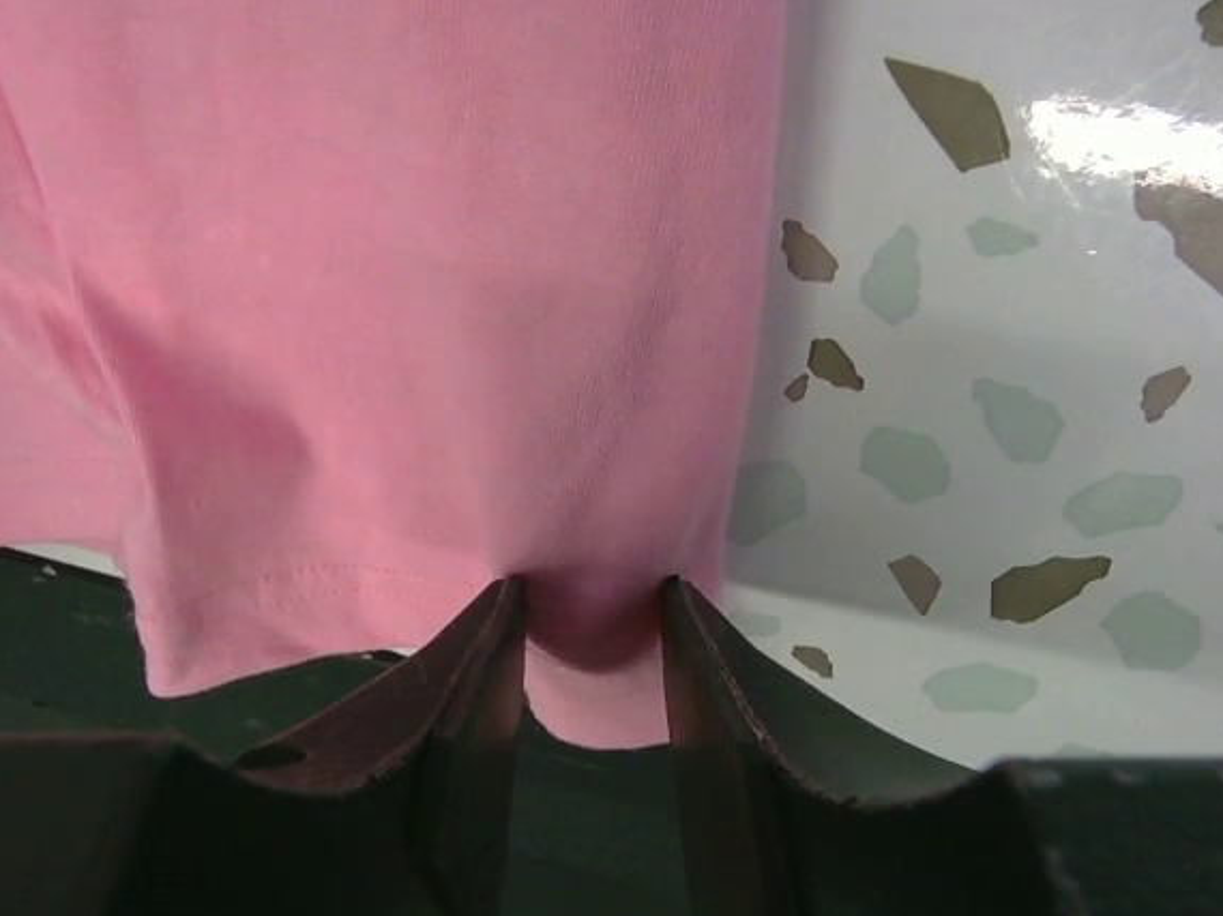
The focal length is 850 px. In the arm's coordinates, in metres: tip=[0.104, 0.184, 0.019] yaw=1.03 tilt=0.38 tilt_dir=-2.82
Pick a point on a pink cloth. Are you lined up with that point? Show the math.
Pink cloth: pixel (331, 286)
Spot straight below the gripper: (590, 593)
Gap right in the image ≈ -0.043 m
Gap up in the image ≈ 0.050 m
Image right, in the arm's axes = (cos(yaw), sin(yaw)) = (cos(1.03), sin(1.03)) = (0.515, 0.857)
Image up, in the arm's axes = (-sin(yaw), cos(yaw)) = (-0.857, 0.515)
Move = gap right × image right + gap up × image up = -0.043 × (0.515, 0.857) + 0.050 × (-0.857, 0.515) = (-0.065, -0.011) m
New position = tip + move = (0.104, 0.184) + (-0.065, -0.011) = (0.039, 0.173) m
Distance to move = √((-0.065)² + (-0.011)²) = 0.066 m
Lined up (within 0.02 m)? 0.066 ≥ 0.02, so no
